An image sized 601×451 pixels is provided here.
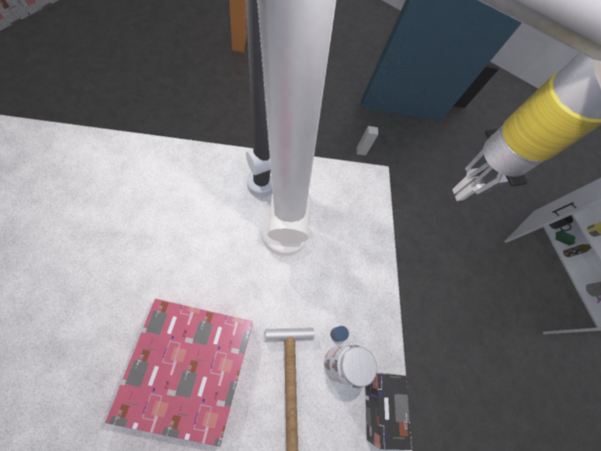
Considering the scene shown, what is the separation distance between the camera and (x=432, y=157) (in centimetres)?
217.8

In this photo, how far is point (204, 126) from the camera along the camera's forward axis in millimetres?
1974

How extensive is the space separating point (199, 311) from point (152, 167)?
42.2cm

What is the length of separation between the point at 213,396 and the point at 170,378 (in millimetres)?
92

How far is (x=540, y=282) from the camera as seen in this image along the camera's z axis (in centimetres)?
192.1

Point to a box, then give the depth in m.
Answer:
[388, 412], 0.613 m

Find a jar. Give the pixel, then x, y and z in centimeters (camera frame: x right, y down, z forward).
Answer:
(351, 366), at (9.5, 26.3, 57.2)

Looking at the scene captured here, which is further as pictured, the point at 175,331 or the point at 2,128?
the point at 2,128

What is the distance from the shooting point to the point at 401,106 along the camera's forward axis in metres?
2.219

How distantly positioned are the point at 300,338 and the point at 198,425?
0.839 ft

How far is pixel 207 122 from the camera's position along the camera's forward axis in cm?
199.1

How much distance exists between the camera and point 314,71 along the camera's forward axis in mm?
310

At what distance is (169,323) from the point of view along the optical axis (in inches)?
24.84

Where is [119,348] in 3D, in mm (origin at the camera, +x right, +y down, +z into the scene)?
(-385, 260, 646)

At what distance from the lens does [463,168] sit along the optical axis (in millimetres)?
2184

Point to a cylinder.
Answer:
[339,334]

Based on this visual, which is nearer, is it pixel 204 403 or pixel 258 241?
pixel 204 403

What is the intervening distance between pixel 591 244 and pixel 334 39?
229.1 cm

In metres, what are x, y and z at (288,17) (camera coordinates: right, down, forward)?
(-0.010, -0.175, 0.256)

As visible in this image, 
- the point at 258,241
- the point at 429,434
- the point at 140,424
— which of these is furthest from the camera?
the point at 429,434
